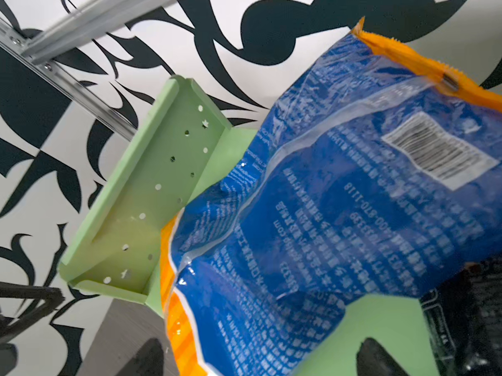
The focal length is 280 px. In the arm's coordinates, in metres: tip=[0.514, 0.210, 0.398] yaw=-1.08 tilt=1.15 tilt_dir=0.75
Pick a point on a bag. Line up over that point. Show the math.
Bag: pixel (398, 173)
Where the gripper would land: (344, 372)
Gap right in the picture ≈ 0.057 m
Gap up in the picture ≈ 0.055 m
Picture right, in the arm's axes = (cos(yaw), sin(yaw)) = (cos(-1.08), sin(-1.08)) = (0.471, -0.882)
Picture up, in the arm's axes = (-sin(yaw), cos(yaw)) = (0.882, 0.471)
Move = gap right · picture right + gap up · picture up = 0.057 · (0.471, -0.882) + 0.055 · (0.882, 0.471) = (0.075, -0.024) m
Goal = tip + move = (0.514, 0.210) + (0.075, -0.024) = (0.589, 0.186) m
Distance to move = √(0.075² + (-0.024)²) = 0.079 m
Lined up already (within 0.02 m)? 0.079 ≥ 0.02, so no
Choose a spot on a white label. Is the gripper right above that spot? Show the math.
White label: pixel (451, 160)
Where the gripper would land: (344, 372)
Gap right in the picture ≈ 0.075 m
Gap up in the picture ≈ 0.056 m
Picture right, in the arm's axes = (cos(yaw), sin(yaw)) = (cos(-1.08), sin(-1.08)) = (0.471, -0.882)
Picture up, in the arm's axes = (-sin(yaw), cos(yaw)) = (0.882, 0.471)
Move = gap right · picture right + gap up · picture up = 0.075 · (0.471, -0.882) + 0.056 · (0.882, 0.471) = (0.085, -0.040) m
Goal = tip + move = (0.514, 0.210) + (0.085, -0.040) = (0.599, 0.170) m
Distance to move = √(0.085² + (-0.040)²) = 0.094 m
Lined up (within 0.02 m)? 0.094 ≥ 0.02, so no
